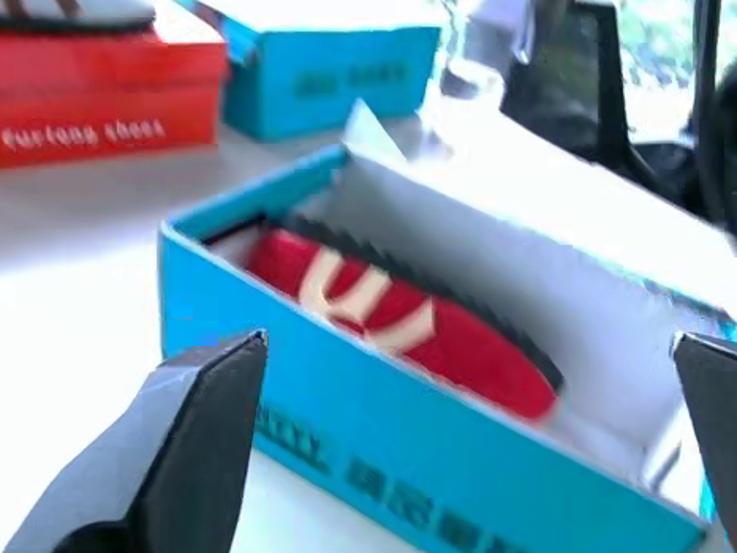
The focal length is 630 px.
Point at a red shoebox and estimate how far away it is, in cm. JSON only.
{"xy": [3, 100], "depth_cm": 27.7}
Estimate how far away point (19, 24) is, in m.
0.27
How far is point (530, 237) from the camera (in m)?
0.26
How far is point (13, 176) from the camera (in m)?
0.32
